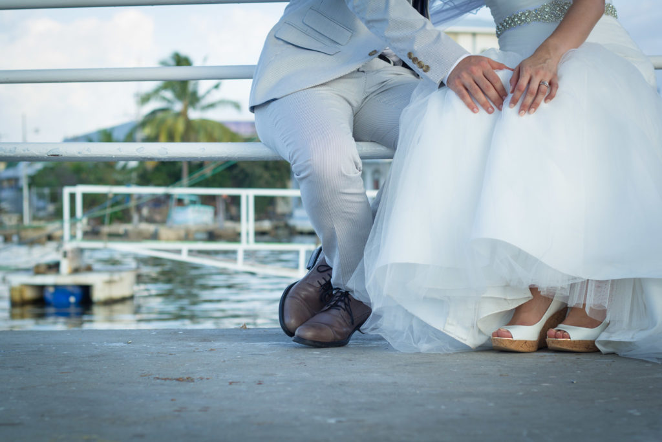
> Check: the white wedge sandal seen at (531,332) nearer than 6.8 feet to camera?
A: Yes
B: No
B: No
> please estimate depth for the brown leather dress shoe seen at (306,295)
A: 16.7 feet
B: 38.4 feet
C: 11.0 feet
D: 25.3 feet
C: 11.0 feet
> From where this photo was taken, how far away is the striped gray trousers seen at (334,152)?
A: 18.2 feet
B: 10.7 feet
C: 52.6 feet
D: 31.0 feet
B: 10.7 feet
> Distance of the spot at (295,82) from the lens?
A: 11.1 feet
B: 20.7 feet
A: 11.1 feet
